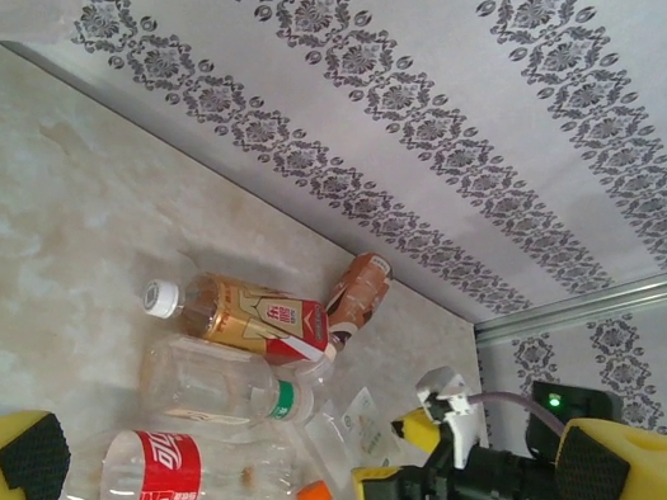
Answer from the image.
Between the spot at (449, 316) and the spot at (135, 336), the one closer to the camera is the spot at (135, 336).
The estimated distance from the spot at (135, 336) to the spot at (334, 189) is 29.8 cm.
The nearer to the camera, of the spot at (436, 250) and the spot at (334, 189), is the spot at (334, 189).
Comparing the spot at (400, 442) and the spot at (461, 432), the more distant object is the spot at (400, 442).
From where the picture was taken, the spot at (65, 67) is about 44.3 cm away.
